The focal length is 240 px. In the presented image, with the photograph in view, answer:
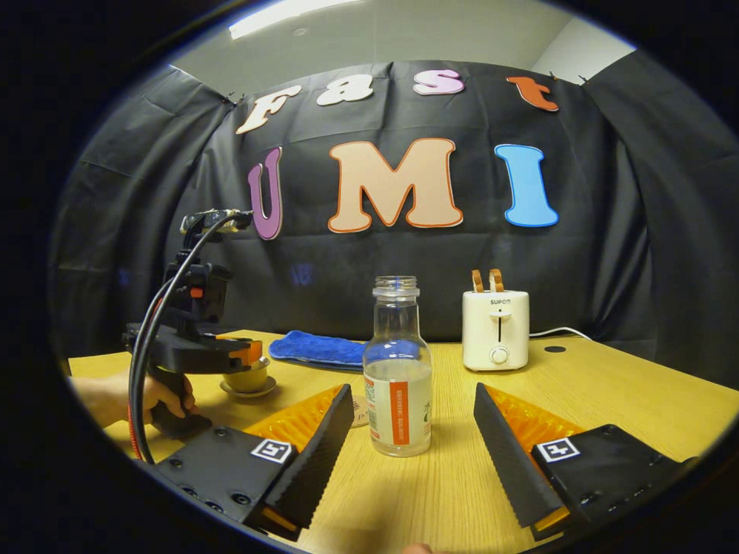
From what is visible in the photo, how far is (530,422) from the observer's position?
68mm

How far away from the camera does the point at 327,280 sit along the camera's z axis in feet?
2.21

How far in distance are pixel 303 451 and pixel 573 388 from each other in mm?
412

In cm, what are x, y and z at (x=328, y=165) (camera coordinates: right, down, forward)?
(-14.7, -39.4, 63.1)

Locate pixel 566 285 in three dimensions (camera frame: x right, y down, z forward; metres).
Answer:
(0.565, 0.013, 0.496)

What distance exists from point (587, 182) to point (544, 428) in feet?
2.83

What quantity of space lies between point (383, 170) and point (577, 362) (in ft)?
2.46

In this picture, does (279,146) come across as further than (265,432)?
Yes

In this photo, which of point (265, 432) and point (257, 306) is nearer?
point (265, 432)

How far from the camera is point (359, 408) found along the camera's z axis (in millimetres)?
294

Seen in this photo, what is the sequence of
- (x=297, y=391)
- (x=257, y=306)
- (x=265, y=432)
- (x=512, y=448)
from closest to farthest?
(x=512, y=448) < (x=265, y=432) < (x=297, y=391) < (x=257, y=306)

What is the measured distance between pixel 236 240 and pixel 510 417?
86.4cm

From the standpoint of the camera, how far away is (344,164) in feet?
2.03

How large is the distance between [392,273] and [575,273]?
1.821 feet

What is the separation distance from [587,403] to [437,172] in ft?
2.26

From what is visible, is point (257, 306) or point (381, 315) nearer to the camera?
point (381, 315)

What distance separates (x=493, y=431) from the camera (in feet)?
0.26

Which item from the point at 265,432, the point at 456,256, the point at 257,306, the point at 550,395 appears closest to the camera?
the point at 265,432

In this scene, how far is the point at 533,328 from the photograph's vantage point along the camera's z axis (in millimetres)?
534

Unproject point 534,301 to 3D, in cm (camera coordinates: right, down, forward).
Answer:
(45.6, 7.0, 52.8)

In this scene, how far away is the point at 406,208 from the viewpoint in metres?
0.60

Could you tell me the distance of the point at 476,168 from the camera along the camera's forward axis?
0.53 metres

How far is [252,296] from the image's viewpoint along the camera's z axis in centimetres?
75.2
